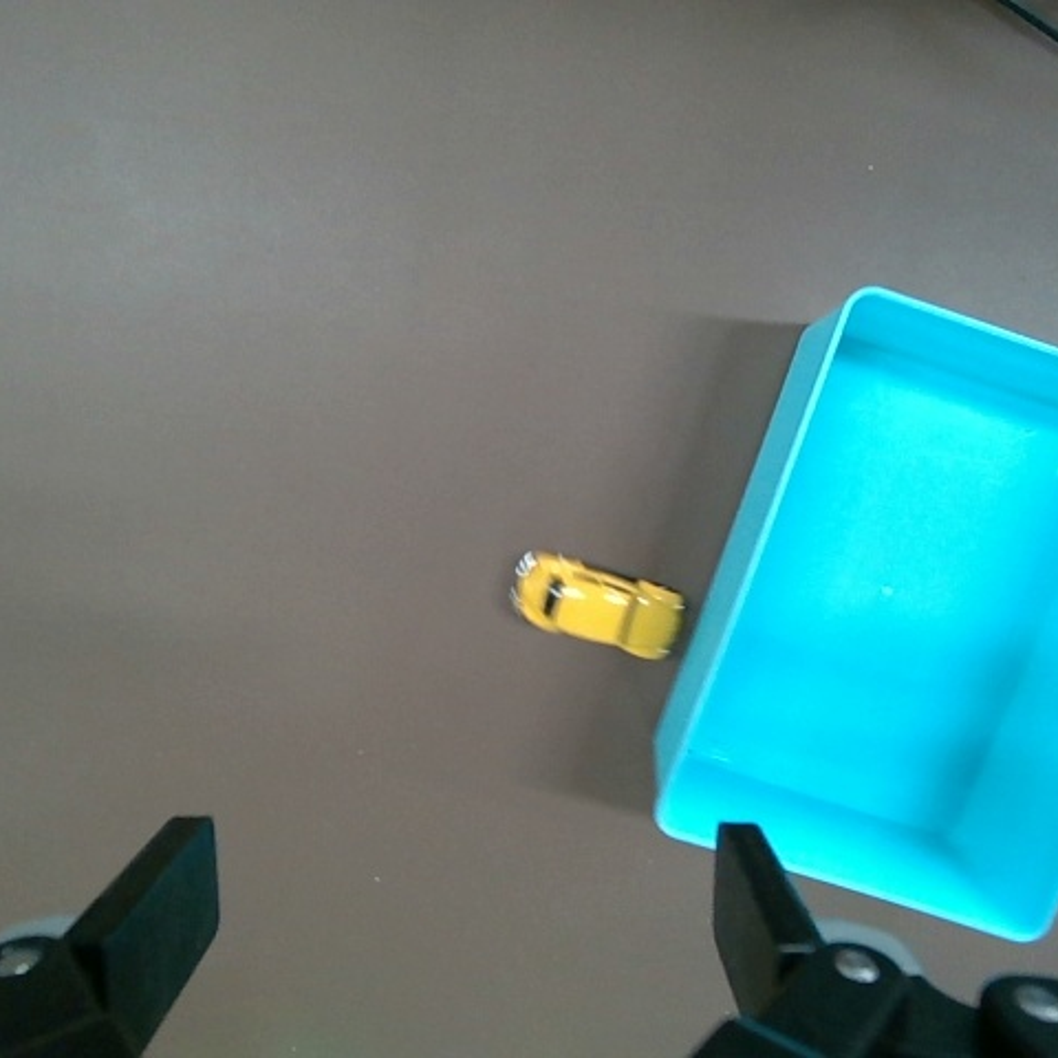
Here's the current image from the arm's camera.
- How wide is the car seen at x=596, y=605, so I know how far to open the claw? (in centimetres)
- 4.5 centimetres
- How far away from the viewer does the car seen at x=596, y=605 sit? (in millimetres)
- About 541 millimetres from the camera.
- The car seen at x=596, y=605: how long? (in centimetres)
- It comes to about 11.1 centimetres.
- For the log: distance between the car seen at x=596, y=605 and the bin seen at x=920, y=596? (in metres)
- I'd say 0.215 metres.
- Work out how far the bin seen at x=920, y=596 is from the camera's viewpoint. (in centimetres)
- Estimated at 55.8 centimetres.
